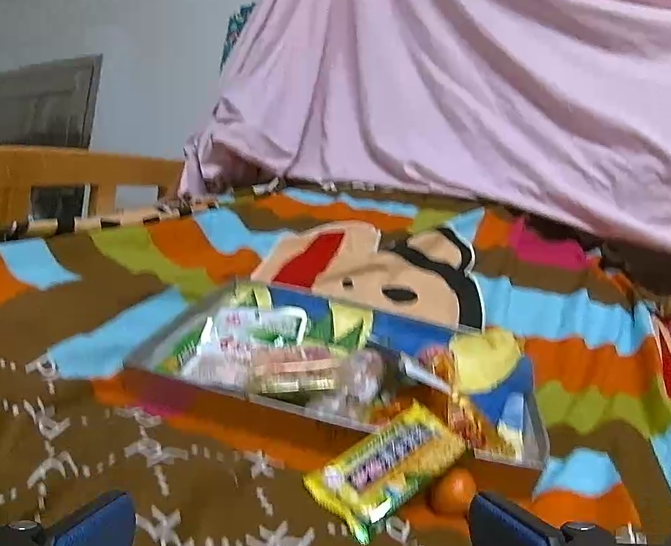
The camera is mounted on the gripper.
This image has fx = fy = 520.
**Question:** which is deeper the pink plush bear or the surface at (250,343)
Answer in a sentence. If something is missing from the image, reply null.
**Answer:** null

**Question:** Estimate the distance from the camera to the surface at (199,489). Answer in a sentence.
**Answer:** The camera is separated from the surface at (199,489) by 0.264 metres.

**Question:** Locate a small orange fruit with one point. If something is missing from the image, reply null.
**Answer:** (456,490)

